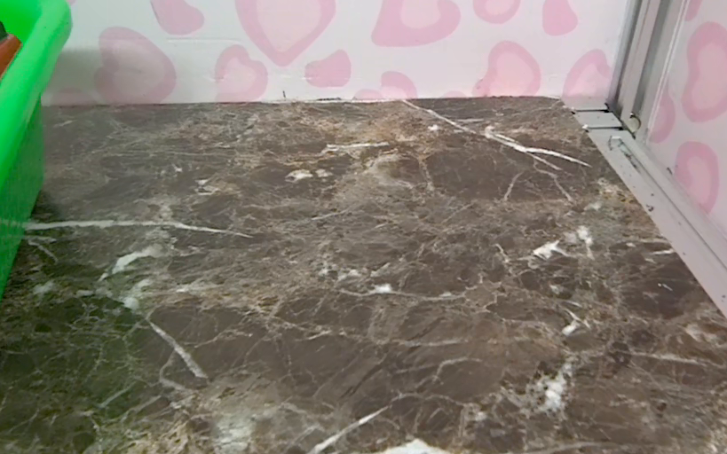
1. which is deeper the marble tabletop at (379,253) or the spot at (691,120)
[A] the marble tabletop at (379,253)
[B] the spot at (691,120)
B
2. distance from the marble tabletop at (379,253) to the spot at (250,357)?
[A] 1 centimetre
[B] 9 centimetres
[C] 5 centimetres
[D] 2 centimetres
B
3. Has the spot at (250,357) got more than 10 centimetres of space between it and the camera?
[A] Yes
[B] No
A
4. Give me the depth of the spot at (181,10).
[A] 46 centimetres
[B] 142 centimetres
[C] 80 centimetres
A
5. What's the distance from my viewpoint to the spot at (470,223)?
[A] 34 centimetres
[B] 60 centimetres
A
